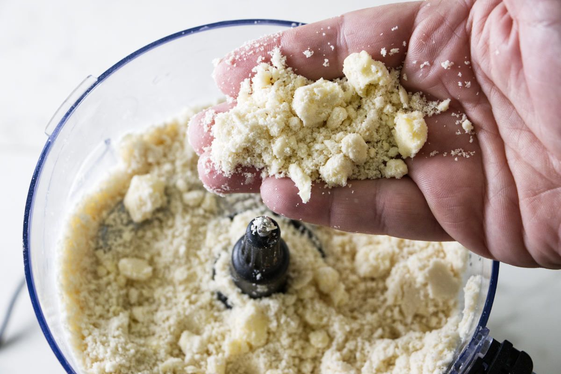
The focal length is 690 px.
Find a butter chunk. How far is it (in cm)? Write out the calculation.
Pixel: (317, 101)
Endpoints: (297, 114), (340, 86)
Apparent size = sqrt((340 - 297)^2 + (114 - 86)^2) = 51 px
Physical size: about 1.7 cm
Distance = focal length * physical size / apparent size = 690 * 1.7 / 51 = 23.0 cm
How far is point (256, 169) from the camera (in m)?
0.234
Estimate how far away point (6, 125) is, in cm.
30.6
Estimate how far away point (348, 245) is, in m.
0.270
